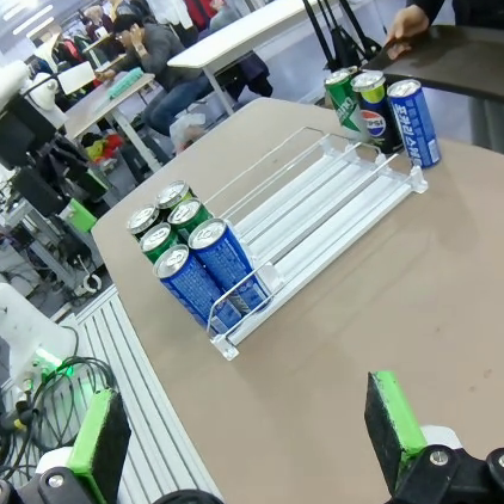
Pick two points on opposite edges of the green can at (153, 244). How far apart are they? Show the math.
Actual size ≈ 4.8 cm
Edges: (143, 253), (172, 230)
Apparent size = √((172 - 143)² + (253 - 230)²) = 37 px
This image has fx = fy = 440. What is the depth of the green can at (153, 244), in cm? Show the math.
Depth = focal length × actual size / apparent size = 440 × 4.8 / 37 = 57.1 cm
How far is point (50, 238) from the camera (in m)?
2.758
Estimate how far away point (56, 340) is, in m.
0.949
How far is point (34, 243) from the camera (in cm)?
246.2
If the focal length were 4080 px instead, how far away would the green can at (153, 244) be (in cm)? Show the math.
Depth = focal length × actual size / apparent size = 4080 × 4.8 / 37 = 529.3 cm
